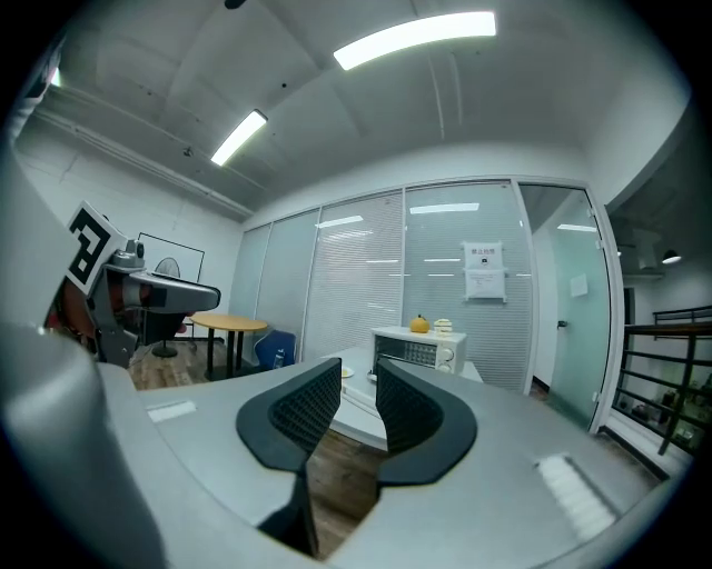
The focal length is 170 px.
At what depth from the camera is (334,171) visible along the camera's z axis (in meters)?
2.125

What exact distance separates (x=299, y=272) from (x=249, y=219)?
87.83 inches

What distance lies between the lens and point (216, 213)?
2683 mm

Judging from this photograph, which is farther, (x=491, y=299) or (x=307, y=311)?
(x=307, y=311)

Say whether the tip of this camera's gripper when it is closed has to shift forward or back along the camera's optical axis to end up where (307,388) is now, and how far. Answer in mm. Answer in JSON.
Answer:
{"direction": "back", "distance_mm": 35}

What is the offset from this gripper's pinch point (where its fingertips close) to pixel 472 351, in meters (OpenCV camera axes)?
(0.882, 0.499, 0.967)

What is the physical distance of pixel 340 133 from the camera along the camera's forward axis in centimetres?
209.0

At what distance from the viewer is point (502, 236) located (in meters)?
1.098

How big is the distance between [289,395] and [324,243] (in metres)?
1.964

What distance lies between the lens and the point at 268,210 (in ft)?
9.044

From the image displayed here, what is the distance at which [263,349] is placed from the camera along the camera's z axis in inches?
52.26

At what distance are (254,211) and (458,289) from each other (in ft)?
12.544

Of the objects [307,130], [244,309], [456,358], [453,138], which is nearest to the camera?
[456,358]

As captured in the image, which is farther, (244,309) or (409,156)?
(244,309)

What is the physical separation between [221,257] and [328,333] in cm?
280.8

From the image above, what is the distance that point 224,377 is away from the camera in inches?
60.41

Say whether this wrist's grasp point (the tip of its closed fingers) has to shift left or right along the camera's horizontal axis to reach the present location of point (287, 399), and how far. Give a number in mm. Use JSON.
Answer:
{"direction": "left", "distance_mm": 23}

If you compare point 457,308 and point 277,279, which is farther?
point 277,279

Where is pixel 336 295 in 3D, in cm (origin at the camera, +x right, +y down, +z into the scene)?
(-21.6, 16.2, 171.7)

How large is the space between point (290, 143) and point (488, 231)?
10.141ft

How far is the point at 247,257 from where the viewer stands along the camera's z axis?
2.783 m

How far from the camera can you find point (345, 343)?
1567mm

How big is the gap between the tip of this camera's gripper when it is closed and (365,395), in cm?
59.6

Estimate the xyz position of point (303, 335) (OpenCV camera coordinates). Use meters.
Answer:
(-0.619, 0.637, 1.813)

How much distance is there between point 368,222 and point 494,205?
121.7 cm

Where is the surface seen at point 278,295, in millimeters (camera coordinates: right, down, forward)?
(-1064, 212, 2139)

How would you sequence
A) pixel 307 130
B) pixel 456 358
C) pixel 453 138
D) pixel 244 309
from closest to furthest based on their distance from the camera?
pixel 456 358 < pixel 453 138 < pixel 307 130 < pixel 244 309
